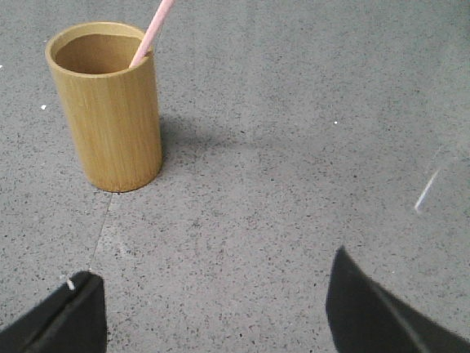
Edge to edge, the bamboo cylinder at pixel [109, 100] spans 8 centimetres.
A ruler laid along the bamboo cylinder at pixel [109, 100] would read about 15 centimetres.
From the viewpoint of this photo, the thin pale pink chopstick at pixel [144, 44] is 30 centimetres away.
